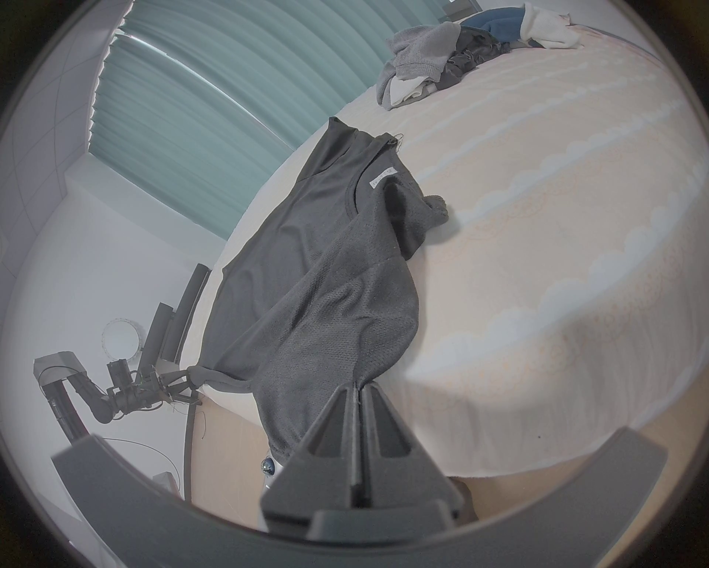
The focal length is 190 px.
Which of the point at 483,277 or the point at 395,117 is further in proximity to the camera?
the point at 395,117

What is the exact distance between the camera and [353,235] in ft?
0.405

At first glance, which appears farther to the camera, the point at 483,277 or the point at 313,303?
the point at 313,303

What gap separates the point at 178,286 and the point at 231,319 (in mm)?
2322

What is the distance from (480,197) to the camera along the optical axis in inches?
4.40

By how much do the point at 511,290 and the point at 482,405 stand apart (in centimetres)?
5.7

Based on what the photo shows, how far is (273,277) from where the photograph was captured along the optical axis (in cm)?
26.8

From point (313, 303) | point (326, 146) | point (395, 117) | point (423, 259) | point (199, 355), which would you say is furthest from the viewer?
point (199, 355)

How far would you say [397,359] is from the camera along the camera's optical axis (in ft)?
0.332

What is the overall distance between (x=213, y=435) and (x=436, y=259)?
205.0 cm

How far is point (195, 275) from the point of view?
6.180 ft

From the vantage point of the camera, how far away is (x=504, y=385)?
0.215 ft

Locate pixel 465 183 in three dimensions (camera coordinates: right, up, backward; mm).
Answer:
(87, 78, -125)

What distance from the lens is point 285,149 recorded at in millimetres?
1379

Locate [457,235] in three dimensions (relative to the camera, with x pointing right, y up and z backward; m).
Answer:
(0.068, 0.031, -0.114)

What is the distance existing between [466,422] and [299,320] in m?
0.141

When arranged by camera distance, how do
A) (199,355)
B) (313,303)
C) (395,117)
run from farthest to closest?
(199,355) > (395,117) > (313,303)

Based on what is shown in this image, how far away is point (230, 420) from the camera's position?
1.048 meters

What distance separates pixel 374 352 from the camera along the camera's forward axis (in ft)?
0.349

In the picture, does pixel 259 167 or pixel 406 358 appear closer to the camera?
pixel 406 358

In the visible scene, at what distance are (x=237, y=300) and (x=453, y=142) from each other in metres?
0.420

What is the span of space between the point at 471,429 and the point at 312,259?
0.198 m

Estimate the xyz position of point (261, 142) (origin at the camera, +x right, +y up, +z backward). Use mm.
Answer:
(-788, 1205, -1302)
